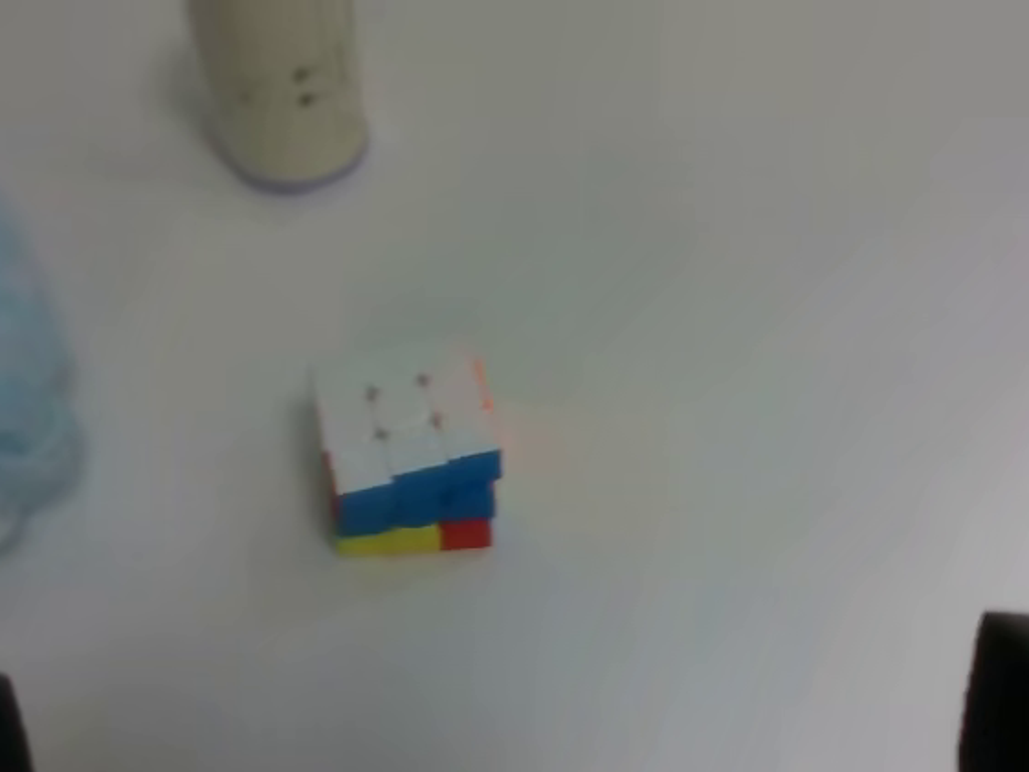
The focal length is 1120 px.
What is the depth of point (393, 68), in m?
0.60
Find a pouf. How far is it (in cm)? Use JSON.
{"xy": [24, 393], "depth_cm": 43.5}
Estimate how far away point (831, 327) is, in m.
0.51
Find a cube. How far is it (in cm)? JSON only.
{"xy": [409, 450], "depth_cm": 40.7}
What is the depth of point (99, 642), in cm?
41.4
